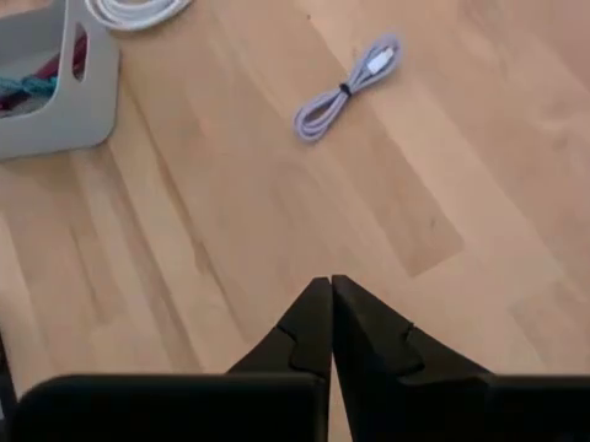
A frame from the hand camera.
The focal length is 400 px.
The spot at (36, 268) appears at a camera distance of 15 inches.
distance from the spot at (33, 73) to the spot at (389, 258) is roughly 17 inches
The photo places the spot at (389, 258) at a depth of 12 inches.
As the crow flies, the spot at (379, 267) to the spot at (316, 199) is 3 inches.
